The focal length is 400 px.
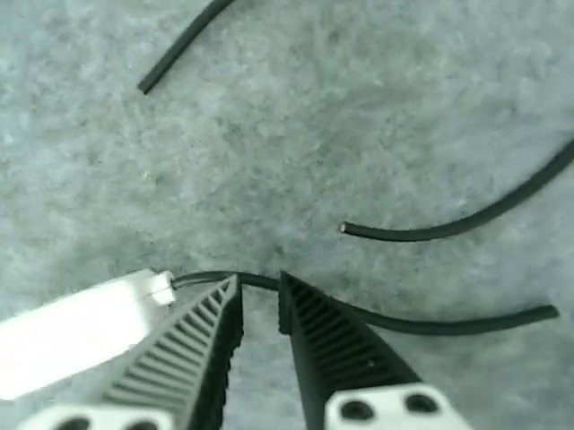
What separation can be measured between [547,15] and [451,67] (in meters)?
0.04

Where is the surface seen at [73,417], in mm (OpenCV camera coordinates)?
(-37, 35, 71)

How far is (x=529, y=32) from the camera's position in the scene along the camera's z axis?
140 mm

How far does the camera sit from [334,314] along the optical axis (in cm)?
10.2

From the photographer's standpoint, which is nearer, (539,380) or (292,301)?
(292,301)

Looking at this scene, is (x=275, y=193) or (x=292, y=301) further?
(x=275, y=193)

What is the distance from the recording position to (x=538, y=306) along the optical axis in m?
0.14

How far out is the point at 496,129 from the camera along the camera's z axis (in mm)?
140

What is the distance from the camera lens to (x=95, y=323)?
0.12 metres

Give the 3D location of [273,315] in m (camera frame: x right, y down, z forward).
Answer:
(-0.004, 0.035, 0.143)

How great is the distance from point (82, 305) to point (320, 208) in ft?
0.27

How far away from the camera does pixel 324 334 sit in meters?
0.10

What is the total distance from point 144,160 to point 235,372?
0.08 meters

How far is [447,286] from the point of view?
14.0 cm

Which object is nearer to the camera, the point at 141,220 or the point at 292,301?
the point at 292,301

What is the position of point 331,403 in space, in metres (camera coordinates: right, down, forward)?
(0.008, 0.033, 0.072)

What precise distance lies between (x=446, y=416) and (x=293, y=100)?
4.29 inches

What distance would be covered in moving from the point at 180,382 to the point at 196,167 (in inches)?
3.22

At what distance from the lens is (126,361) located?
88mm

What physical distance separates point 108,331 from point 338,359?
70 mm

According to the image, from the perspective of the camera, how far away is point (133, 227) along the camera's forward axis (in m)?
0.15
